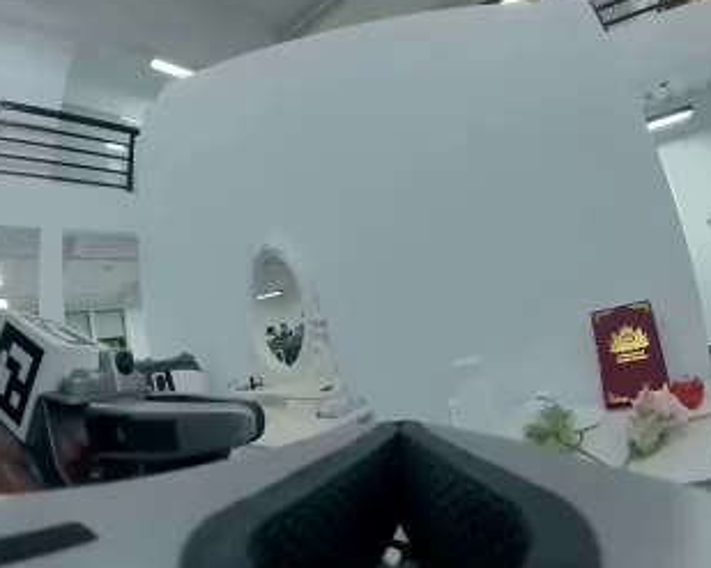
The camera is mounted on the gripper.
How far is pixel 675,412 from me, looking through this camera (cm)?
The camera is 51.6 centimeters from pixel 675,412.

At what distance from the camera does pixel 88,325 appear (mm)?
The depth is 3673 millimeters.

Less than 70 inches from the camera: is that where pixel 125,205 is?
Nope

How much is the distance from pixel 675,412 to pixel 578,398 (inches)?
They're about 17.8 inches apart.

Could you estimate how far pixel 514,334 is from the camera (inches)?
The camera is 42.7 inches from pixel 514,334.

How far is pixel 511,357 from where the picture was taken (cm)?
Depth: 109.1 centimeters.

